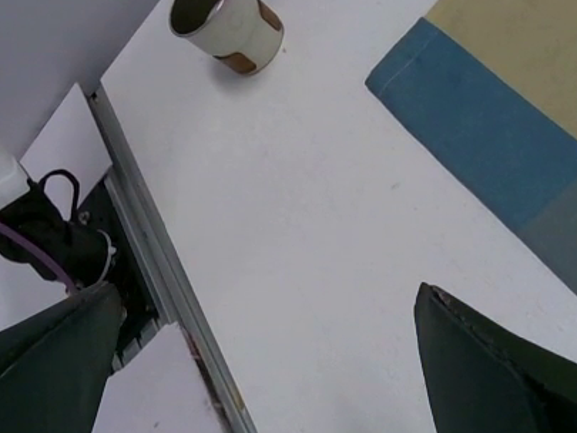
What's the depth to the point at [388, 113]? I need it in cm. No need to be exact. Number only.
44
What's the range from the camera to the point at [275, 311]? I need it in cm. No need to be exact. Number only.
45
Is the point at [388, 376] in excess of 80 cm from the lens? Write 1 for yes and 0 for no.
0
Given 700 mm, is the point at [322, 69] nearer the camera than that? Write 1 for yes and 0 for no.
1
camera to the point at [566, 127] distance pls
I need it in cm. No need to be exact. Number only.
35
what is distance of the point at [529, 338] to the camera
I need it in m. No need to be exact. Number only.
0.33
